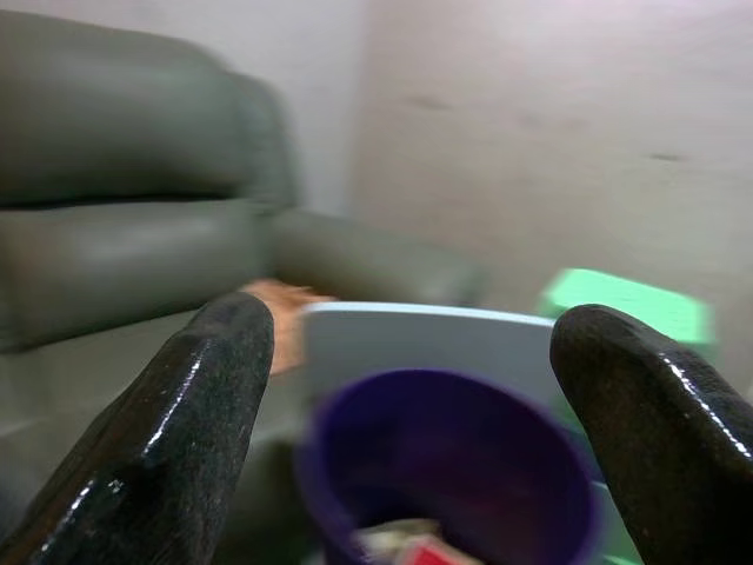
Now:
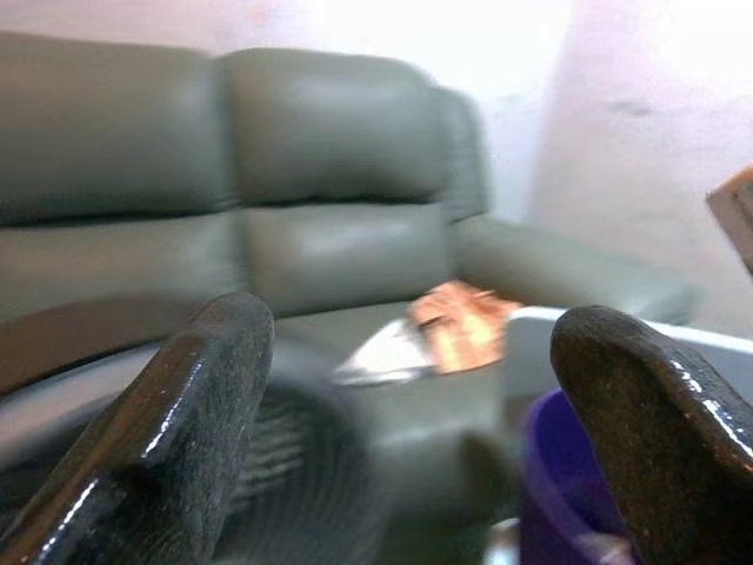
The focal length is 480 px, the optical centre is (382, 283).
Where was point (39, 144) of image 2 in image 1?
out of view
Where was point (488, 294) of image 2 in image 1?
[302, 291]
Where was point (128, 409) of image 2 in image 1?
on the gripper
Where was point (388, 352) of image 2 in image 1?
hidden
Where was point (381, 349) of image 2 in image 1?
hidden
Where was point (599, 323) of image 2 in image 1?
on the gripper
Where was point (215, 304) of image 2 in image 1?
on the gripper
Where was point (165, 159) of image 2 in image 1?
out of view
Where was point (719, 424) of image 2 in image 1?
on the gripper
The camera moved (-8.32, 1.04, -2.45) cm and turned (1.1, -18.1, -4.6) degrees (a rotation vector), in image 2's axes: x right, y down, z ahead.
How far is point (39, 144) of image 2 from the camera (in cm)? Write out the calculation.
In image 1: out of view, so can't triangulate
Estimated depth ≈ 83.0 cm
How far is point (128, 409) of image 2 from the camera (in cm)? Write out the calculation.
In image 1: it moves with the camera, so can't triangulate
Estimated depth ≈ 6.1 cm
